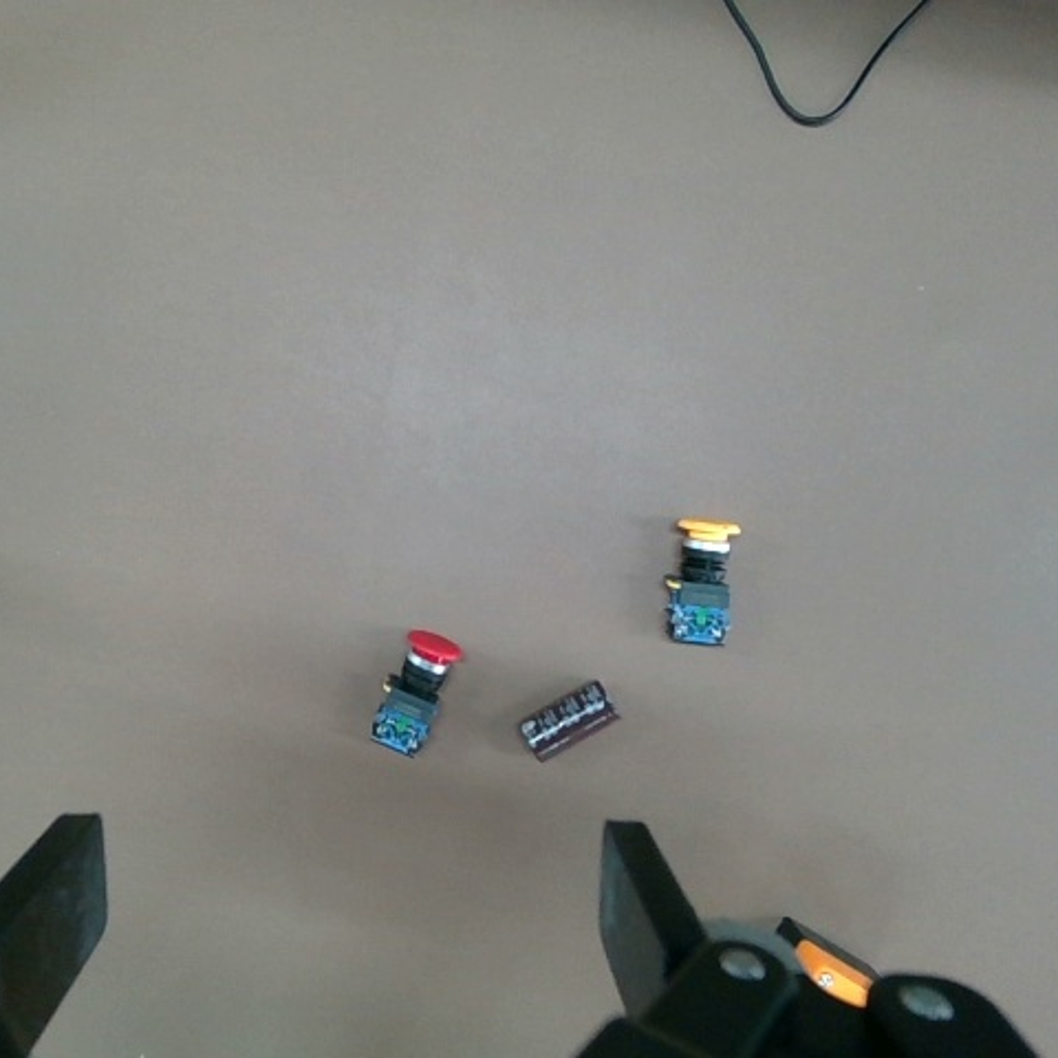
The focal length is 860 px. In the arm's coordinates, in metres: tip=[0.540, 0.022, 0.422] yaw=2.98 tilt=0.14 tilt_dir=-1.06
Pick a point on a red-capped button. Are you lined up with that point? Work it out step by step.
Red-capped button: at (435, 649)
Going straight down, the gripper lands at: (450, 612)
Offset right in the picture ≈ -0.009 m
Offset up in the picture ≈ -0.022 m
Picture right, in the arm's axes = (cos(yaw), sin(yaw)) = (cos(2.98), sin(2.98)) = (-0.987, 0.161)
Picture up, in the arm's axes = (-sin(yaw), cos(yaw)) = (-0.161, -0.987)
Move = offset right × picture right + offset up × picture up = -0.009 × (-0.987, 0.161) + (-0.022) × (-0.161, -0.987) = (0.012, 0.020) m
Goal = tip + move = (0.540, 0.022) + (0.012, 0.020) = (0.552, 0.042) m
Distance to move = √(0.012² + 0.020²) = 0.023 m
Lined up (within 0.02 m)? 0.023 ≥ 0.02, so no
